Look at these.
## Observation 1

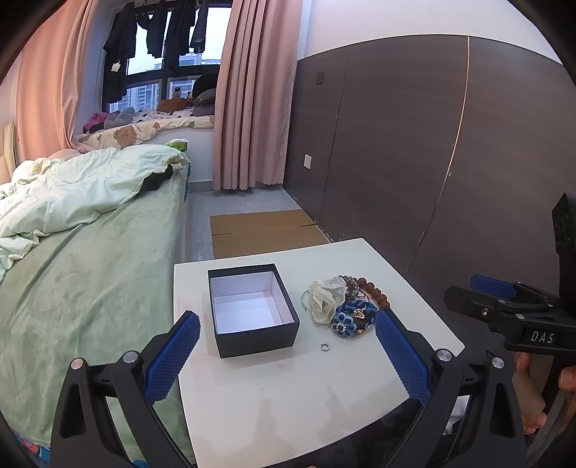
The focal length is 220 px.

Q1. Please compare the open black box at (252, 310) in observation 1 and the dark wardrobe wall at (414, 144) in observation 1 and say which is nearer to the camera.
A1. the open black box

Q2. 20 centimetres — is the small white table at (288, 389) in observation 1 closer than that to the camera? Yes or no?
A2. no

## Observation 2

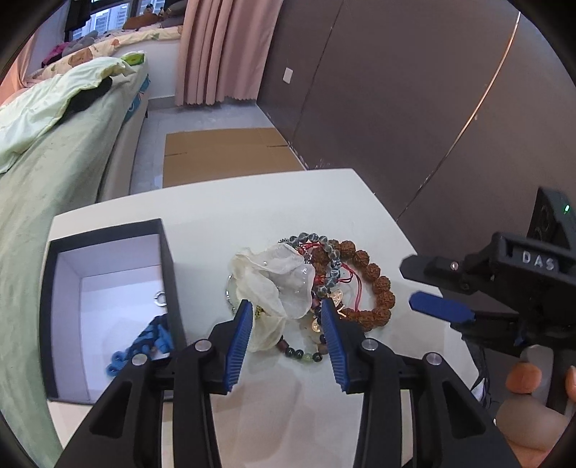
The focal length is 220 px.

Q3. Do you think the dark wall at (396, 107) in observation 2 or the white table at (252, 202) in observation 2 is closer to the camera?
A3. the white table

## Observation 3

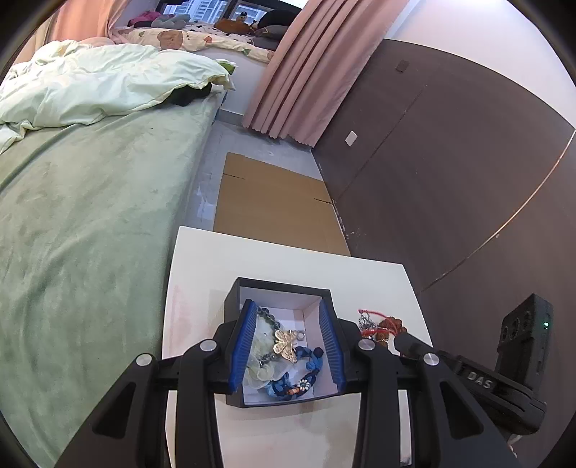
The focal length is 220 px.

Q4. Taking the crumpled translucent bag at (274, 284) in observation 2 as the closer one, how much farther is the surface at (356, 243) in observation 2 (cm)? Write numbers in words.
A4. eight centimetres

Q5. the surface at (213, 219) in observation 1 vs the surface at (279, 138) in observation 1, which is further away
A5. the surface at (279, 138) in observation 1

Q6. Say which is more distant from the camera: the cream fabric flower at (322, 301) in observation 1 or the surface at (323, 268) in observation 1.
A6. the surface at (323, 268) in observation 1

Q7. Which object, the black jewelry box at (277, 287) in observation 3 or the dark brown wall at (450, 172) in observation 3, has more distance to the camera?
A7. the dark brown wall

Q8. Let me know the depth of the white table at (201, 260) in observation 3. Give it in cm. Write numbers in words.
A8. twenty-six centimetres

